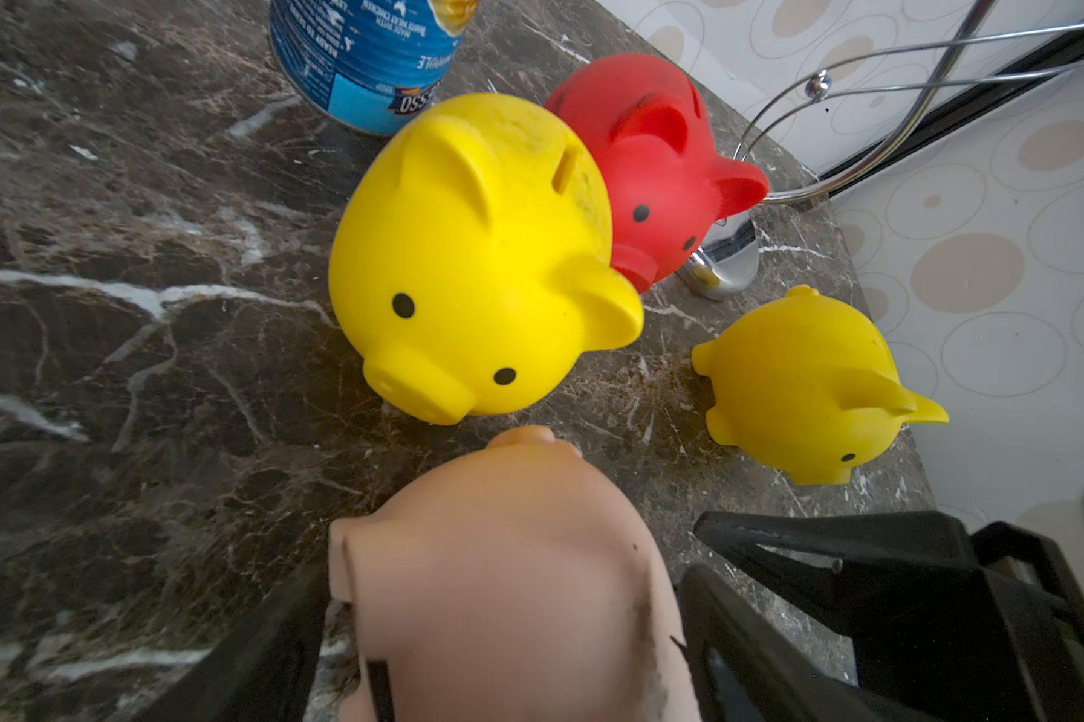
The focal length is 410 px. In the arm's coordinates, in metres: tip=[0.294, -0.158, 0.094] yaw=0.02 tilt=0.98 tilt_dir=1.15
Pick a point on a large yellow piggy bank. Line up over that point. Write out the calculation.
Large yellow piggy bank: at (474, 285)
Where the gripper would land: (386, 566)
Gap right in the picture ≈ -0.012 m (measured parallel to the ground, though from here the point appears right of the landing spot)
Gap up in the picture ≈ 0.071 m
Picture right, in the arm's axes = (cos(yaw), sin(yaw)) = (cos(0.02), sin(0.02)) = (1.000, 0.020)
Picture up, in the arm's axes = (-sin(yaw), cos(yaw)) = (-0.020, 1.000)
Move = gap right × picture right + gap up × picture up = -0.012 × (1.000, 0.020) + 0.071 × (-0.020, 1.000) = (-0.013, 0.071) m
New position = tip + move = (0.294, -0.158) + (-0.013, 0.071) = (0.281, -0.087) m
Length of the move = √((-0.013)² + 0.071²) = 0.072 m
Lined up before the move (within 0.02 m)? 0.072 ≥ 0.02, so no
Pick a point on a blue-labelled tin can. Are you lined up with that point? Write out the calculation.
Blue-labelled tin can: at (366, 53)
Where the gripper would land: (386, 566)
Gap right in the picture ≈ -0.044 m
Gap up in the picture ≈ 0.193 m
Picture right, in the arm's axes = (cos(yaw), sin(yaw)) = (cos(0.02), sin(0.02)) = (1.000, 0.020)
Picture up, in the arm's axes = (-sin(yaw), cos(yaw)) = (-0.020, 1.000)
Move = gap right × picture right + gap up × picture up = -0.044 × (1.000, 0.020) + 0.193 × (-0.020, 1.000) = (-0.048, 0.192) m
New position = tip + move = (0.294, -0.158) + (-0.048, 0.192) = (0.246, 0.034) m
Length of the move = √((-0.048)² + 0.192²) = 0.198 m
Lined up (within 0.02 m)? 0.198 ≥ 0.02, so no
